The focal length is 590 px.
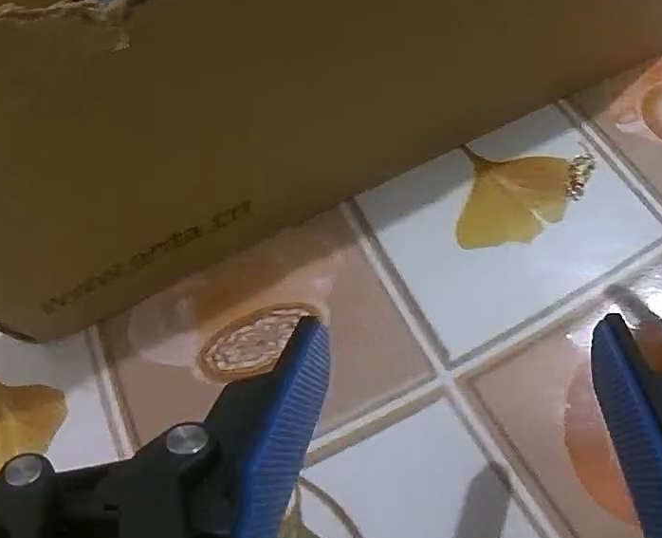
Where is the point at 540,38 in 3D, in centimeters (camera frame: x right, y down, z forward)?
(6.8, -7.6, 17.3)

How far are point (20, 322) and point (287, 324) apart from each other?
89 millimetres

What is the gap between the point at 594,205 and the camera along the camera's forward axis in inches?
7.40

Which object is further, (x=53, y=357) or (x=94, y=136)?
(x=53, y=357)

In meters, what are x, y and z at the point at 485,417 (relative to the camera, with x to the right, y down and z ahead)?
(0.042, 0.043, 0.160)

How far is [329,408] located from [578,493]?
7.5 cm

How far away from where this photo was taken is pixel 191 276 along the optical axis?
0.195 metres

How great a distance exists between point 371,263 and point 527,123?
8.4cm

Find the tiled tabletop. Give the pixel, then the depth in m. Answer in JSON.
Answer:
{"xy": [535, 341], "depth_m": 0.168}

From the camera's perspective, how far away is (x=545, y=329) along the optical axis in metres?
0.169

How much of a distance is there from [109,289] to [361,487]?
0.097m

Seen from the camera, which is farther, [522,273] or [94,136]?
[522,273]

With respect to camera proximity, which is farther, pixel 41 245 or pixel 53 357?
pixel 53 357

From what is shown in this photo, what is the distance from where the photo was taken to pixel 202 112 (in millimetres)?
138

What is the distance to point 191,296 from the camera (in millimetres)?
192

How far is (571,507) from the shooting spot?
0.468ft

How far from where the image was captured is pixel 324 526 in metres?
0.151

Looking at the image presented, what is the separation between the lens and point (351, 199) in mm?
202
